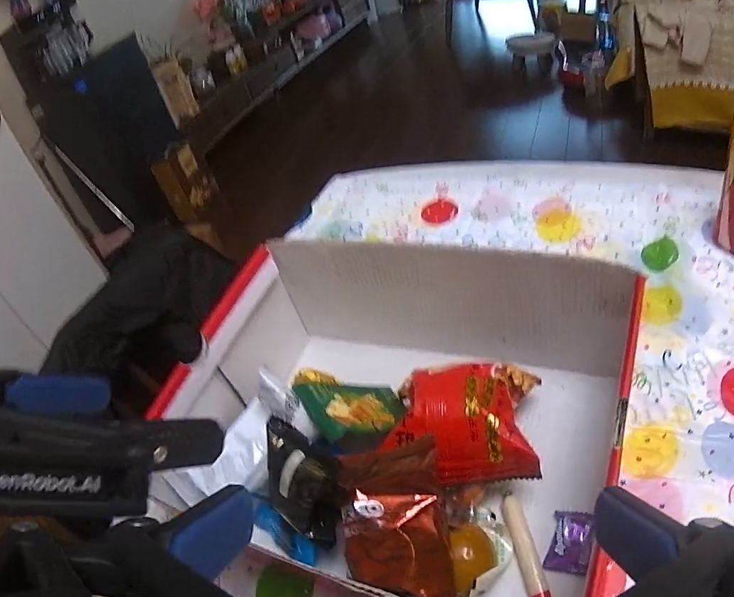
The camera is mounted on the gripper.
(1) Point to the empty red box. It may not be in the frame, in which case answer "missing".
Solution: missing
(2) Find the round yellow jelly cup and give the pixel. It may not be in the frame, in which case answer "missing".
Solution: (474, 552)
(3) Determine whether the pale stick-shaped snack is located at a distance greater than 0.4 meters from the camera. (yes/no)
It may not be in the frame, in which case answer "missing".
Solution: no
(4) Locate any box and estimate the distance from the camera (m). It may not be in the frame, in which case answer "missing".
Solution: (452, 296), 0.370 meters
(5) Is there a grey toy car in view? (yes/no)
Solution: no
